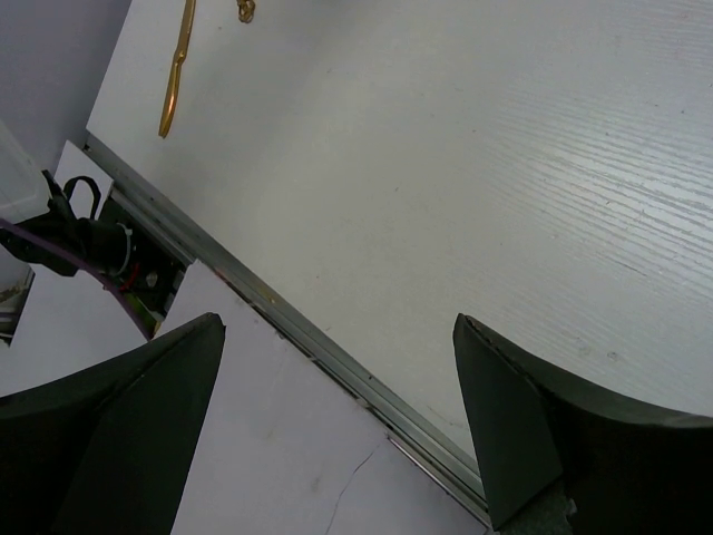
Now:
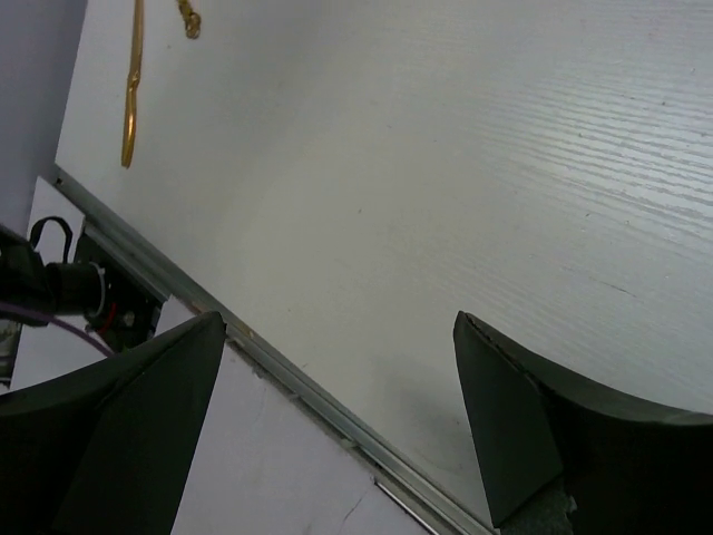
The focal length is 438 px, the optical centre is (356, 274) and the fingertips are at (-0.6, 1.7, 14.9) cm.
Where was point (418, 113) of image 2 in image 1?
[457, 104]
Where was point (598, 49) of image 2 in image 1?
[630, 61]
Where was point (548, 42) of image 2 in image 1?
[585, 52]
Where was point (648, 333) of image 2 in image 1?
[655, 309]
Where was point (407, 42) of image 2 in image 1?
[450, 41]
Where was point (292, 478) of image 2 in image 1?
[304, 434]
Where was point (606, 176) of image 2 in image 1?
[627, 170]
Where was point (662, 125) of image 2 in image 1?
[680, 130]
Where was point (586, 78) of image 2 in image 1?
[617, 86]
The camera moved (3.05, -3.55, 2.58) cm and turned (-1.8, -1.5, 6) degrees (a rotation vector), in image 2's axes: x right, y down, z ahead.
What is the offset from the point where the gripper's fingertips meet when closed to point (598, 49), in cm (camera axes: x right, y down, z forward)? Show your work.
Match in image 1: (630, 61)
Lens distortion: small
Without the rotation = (630, 61) rotated by (1.8, 1.5, -6) degrees = (626, 11)
Disparity in y = 11 - 49 = -38 px
Pixels from centre = 11 - 274 = -263 px
Depth = (focal length * move down - pixels from centre * move ahead) / disparity = (438 * (-3.55) - (-263) * 2.58) / (-38) = (-1554.9 - (-678.54)) / (-38) = -876.36 / (-38) = 23.1 cm
Right of the camera ≈ 12.9 cm
Down from the camera ≈ -12.0 cm
From the fingertips = (right, down, depth) - fingertips = (12.9, -12.0, 23.1) - (-0.6, 1.7, 14.9) = (13.5, -13.7, 8.2) cm
Would closing now pinch that exact spot? no
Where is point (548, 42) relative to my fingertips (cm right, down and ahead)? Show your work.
Match in image 1: (585, 52)
Lens distortion: small
Without the rotation = (585, 52) rotated by (1.8, 1.5, -6) degrees = (578, 7)
Disparity in y = 7 - 42 = -35 px
Pixels from centre = 7 - 274 = -267 px
Depth = (focal length * move down - pixels from centre * move ahead) / disparity = (438 * (-3.55) - (-267) * 2.58) / (-35) = (-1554.9 - (-688.86)) / (-35) = -866.04 / (-35) = 24.7 cm
Right of the camera ≈ 10.9 cm
Down from the camera ≈ -13.3 cm
From the fingertips = (right, down, depth) - fingertips = (10.9, -13.3, 24.7) - (-0.6, 1.7, 14.9) = (11.5, -15.0, 9.8) cm
Would closing now pinch that exact spot? no
